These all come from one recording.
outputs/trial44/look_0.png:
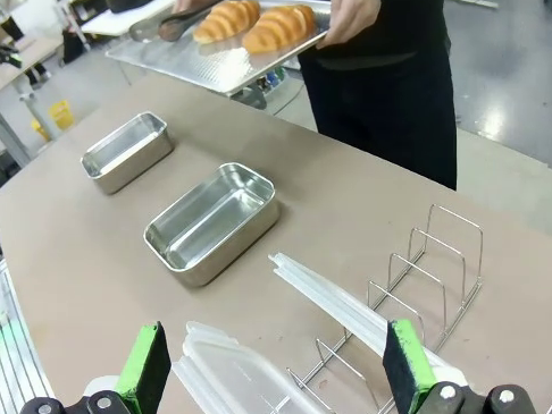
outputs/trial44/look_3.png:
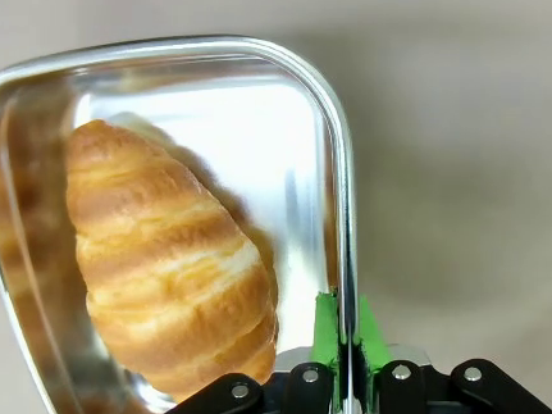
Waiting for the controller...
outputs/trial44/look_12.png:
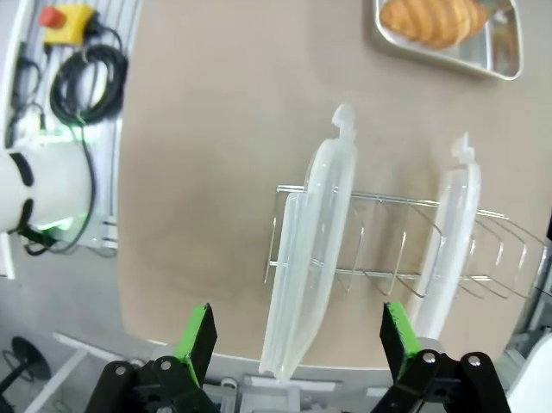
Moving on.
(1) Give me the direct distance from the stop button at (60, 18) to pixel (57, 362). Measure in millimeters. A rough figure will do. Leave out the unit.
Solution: 1949
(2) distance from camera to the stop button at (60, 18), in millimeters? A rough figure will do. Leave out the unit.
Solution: 348
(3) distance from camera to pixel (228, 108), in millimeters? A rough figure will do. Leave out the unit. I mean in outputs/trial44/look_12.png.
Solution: 320
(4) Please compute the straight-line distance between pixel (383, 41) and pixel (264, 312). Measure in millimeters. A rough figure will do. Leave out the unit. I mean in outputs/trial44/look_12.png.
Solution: 348
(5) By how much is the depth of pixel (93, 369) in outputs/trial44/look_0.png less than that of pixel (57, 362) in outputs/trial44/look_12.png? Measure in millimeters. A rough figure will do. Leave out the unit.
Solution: 949
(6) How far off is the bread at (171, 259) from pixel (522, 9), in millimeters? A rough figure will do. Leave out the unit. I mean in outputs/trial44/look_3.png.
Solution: 168
